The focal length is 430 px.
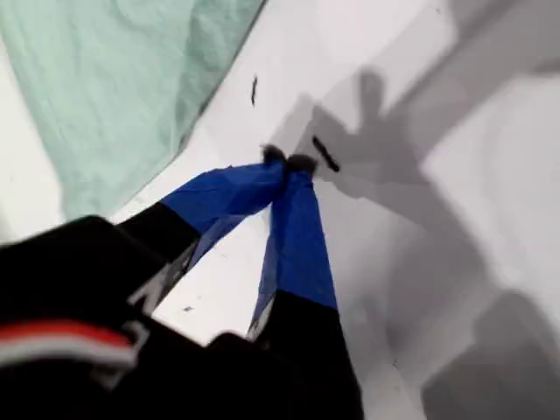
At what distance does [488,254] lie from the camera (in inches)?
5.54

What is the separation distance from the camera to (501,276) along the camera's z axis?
14.0 cm

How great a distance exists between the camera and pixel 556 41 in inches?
4.37
